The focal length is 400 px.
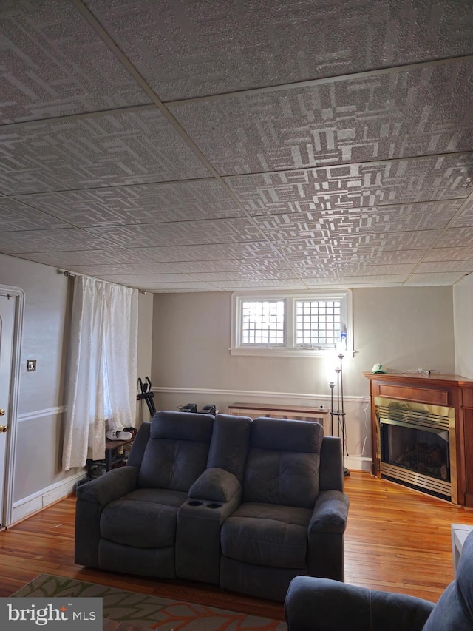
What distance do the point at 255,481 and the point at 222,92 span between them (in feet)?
9.41

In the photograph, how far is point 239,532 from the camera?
2654mm

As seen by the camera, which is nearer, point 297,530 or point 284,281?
point 297,530

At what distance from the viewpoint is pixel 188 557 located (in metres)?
2.74

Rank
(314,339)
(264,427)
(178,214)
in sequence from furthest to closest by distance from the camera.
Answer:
(314,339) > (264,427) > (178,214)

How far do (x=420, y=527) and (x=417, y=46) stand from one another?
13.0ft

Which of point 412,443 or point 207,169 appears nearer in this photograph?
point 207,169

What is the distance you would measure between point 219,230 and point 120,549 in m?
2.34

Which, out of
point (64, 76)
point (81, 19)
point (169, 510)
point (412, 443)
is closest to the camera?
point (81, 19)

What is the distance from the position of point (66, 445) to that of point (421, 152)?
13.8 feet

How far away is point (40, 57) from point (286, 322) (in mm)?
5011

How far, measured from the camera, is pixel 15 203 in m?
2.25

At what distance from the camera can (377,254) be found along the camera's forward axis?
3.43 metres

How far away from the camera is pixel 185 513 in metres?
2.80

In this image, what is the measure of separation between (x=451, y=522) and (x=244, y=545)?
240cm

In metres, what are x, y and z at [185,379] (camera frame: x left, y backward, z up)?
(0.77, -6.18, -0.98)

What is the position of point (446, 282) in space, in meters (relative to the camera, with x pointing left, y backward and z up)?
(-2.60, -5.02, 0.40)

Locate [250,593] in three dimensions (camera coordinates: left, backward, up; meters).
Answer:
(-0.09, -2.63, -1.81)

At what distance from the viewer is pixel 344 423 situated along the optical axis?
5496 mm

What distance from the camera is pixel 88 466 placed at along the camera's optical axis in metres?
4.74

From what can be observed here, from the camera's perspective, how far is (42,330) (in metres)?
4.08

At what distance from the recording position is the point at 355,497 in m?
4.48

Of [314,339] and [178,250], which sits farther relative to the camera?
[314,339]
